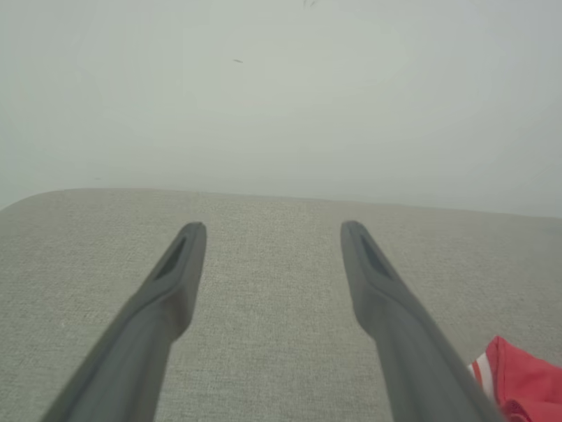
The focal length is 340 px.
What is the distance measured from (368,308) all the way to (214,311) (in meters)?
0.217

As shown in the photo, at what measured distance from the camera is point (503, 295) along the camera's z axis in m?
0.310

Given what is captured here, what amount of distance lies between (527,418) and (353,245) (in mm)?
160

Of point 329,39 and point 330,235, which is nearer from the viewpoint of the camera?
point 330,235

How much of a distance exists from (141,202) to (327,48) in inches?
14.71

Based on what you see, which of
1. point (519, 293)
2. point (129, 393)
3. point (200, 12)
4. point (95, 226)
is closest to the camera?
point (129, 393)

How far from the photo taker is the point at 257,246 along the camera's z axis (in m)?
0.364

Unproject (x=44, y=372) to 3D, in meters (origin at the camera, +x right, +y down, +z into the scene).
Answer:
(-0.157, 0.107, 0.225)

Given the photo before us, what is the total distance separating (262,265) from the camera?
0.334m

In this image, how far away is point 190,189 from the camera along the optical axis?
673mm

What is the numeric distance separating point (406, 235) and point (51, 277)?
1.203 ft

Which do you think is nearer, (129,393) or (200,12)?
(129,393)

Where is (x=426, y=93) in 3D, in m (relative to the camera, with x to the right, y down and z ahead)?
(0.247, -0.200, 0.576)

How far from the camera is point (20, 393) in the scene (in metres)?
0.212

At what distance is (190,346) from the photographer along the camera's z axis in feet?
0.811

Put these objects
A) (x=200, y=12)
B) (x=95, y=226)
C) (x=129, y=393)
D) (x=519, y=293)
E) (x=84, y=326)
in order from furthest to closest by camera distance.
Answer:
(x=200, y=12) > (x=95, y=226) > (x=519, y=293) > (x=84, y=326) > (x=129, y=393)

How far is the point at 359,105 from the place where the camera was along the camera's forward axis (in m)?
0.589

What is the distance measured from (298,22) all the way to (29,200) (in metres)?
0.473

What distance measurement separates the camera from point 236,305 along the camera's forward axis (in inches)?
11.20

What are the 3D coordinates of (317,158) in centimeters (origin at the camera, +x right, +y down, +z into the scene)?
(6.7, -9.9, 63.4)

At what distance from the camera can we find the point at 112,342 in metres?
0.065

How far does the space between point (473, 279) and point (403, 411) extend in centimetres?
31.3
